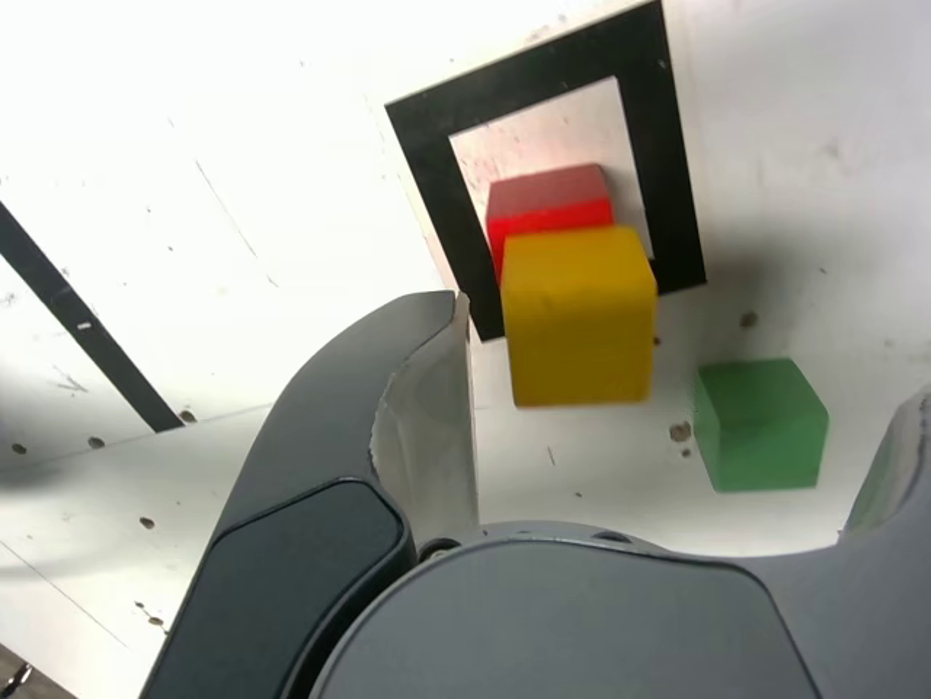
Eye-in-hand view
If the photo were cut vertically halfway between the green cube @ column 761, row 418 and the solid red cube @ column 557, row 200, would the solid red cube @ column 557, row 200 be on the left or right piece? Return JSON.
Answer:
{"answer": "left"}
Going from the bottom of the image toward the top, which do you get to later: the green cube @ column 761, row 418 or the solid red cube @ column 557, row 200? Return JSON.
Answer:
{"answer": "the solid red cube"}
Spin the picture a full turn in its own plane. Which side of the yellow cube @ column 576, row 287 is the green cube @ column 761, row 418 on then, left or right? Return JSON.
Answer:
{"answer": "right"}
